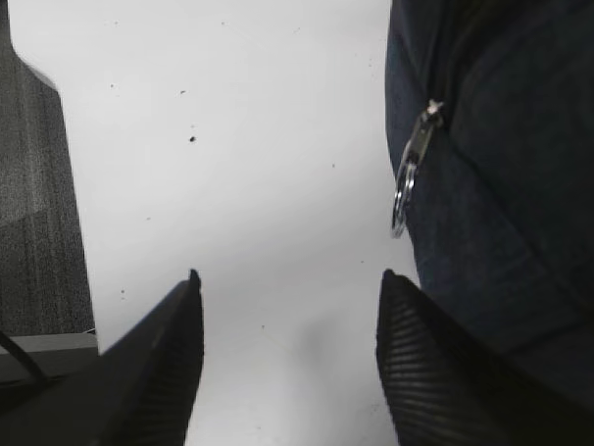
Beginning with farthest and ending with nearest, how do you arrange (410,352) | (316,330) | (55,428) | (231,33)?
1. (231,33)
2. (316,330)
3. (410,352)
4. (55,428)

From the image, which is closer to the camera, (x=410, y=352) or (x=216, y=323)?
(x=410, y=352)

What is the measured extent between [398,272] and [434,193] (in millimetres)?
72

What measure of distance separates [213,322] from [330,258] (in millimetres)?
59

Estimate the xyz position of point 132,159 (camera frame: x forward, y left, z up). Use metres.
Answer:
(0.255, 0.087, 0.034)

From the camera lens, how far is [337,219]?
8.85 inches

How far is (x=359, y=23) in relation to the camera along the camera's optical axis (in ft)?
0.892

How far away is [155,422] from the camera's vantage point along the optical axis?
0.274ft

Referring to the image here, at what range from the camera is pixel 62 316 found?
1056 millimetres

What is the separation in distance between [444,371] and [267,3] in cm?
26.5

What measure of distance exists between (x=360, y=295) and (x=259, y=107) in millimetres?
116

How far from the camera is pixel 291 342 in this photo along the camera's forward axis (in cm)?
20.4

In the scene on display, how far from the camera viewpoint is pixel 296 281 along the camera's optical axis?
0.706 feet

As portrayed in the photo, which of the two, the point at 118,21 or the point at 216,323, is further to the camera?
the point at 118,21

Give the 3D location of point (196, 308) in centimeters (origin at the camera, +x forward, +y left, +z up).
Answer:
(11.0, 2.3, -1.9)

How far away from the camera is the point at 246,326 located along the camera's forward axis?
0.210 meters

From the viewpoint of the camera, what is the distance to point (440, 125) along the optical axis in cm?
12.3

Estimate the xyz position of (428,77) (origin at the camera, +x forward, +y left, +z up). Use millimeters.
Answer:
(119, -33, 36)

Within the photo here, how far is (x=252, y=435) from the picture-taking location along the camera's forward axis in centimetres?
19.1

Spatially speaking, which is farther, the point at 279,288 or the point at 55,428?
the point at 279,288

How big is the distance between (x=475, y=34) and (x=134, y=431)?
3.56 inches

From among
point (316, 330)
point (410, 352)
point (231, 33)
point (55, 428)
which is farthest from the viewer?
point (231, 33)
